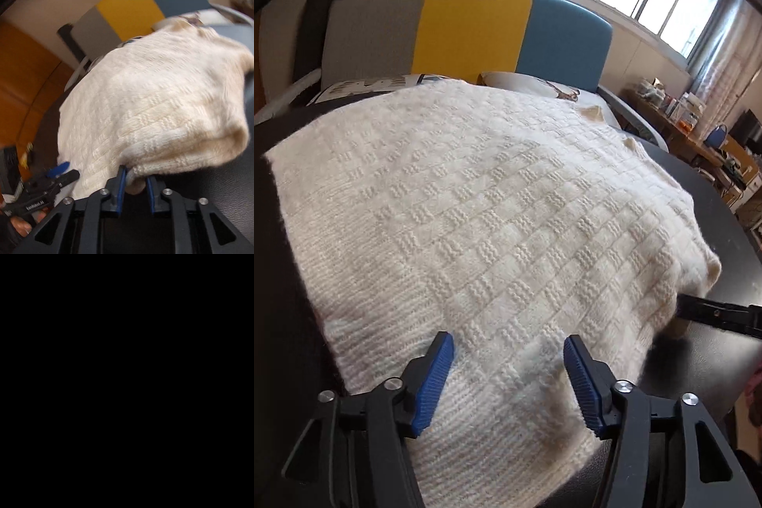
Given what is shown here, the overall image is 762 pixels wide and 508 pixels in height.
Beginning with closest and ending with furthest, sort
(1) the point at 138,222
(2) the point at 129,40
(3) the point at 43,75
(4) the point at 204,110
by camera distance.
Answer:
(4) the point at 204,110
(1) the point at 138,222
(2) the point at 129,40
(3) the point at 43,75

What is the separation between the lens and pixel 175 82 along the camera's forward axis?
0.111 m

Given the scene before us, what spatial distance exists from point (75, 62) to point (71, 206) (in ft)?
5.257

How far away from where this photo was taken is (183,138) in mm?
84

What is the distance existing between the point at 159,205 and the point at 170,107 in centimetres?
7.8

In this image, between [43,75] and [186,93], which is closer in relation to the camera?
[186,93]

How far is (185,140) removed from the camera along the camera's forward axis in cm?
8.4

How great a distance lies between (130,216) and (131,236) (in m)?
0.030

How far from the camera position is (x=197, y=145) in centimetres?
8.4

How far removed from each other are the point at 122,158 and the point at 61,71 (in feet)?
5.169

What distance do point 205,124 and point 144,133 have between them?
5.3cm

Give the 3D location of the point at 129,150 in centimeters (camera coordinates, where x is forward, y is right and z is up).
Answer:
(10.4, 0.3, -2.1)

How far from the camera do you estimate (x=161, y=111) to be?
0.102m

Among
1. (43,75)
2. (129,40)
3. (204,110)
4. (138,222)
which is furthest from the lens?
(43,75)

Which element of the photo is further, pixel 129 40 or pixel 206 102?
pixel 129 40

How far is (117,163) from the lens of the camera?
0.117m

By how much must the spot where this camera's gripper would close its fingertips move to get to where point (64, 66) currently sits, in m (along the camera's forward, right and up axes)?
(1.135, -0.830, 0.842)

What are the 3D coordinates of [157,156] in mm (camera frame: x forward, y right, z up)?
(93, 24, -23)

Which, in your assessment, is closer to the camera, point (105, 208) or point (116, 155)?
point (105, 208)

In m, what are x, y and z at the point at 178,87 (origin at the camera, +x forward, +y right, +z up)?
(0.105, 0.050, 0.039)

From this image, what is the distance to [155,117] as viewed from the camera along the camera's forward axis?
104 mm

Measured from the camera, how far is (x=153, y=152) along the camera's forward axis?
93 millimetres

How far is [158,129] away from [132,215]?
11.1 centimetres

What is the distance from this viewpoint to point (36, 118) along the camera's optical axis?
3.215 ft

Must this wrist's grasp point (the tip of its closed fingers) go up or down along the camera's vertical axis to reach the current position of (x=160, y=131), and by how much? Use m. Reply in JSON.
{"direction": "up", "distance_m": 0.043}

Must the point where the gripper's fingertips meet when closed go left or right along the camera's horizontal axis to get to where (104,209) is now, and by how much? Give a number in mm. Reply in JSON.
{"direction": "left", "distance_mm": 25}

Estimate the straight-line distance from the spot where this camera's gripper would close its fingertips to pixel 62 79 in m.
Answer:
1.534
